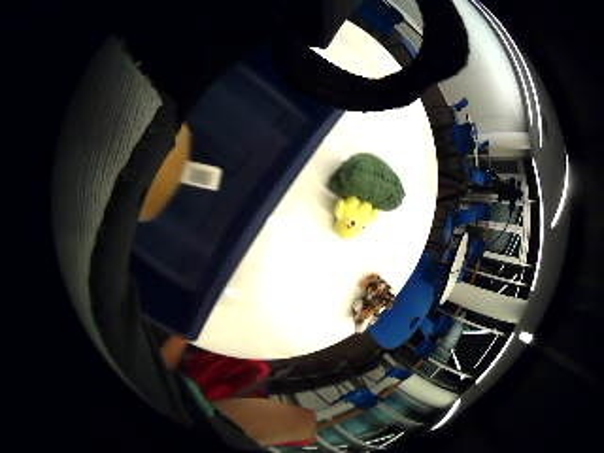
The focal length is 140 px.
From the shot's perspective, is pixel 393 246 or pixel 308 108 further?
pixel 393 246

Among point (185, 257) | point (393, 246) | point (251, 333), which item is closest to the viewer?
point (185, 257)

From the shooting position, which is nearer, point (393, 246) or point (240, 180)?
point (240, 180)

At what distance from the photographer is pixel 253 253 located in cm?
21.8

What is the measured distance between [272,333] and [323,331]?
0.16 meters

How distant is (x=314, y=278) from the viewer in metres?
0.28

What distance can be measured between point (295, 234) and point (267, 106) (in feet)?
0.71

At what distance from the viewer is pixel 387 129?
289 millimetres

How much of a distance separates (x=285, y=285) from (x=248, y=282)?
0.233 feet

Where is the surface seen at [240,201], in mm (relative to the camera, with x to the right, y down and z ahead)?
(-94, -24, 191)

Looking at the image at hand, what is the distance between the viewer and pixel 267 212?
0.444 ft

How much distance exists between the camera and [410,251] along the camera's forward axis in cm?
43.6

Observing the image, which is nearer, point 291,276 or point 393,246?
point 291,276

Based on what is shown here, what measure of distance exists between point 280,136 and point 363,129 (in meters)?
0.18

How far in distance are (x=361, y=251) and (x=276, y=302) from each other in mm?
218

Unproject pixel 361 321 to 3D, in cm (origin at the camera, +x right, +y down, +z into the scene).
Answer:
(15.4, 29.5, 33.0)

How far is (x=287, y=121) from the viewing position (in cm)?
19.9

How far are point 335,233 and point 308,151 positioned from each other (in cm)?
17.7

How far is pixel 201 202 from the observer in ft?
0.55

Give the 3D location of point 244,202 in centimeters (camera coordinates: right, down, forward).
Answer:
(-8.8, -2.1, 19.0)

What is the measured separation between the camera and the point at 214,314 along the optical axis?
0.20m

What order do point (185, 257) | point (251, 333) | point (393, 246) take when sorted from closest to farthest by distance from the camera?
point (185, 257) → point (251, 333) → point (393, 246)

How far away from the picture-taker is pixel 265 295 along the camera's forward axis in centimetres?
23.6
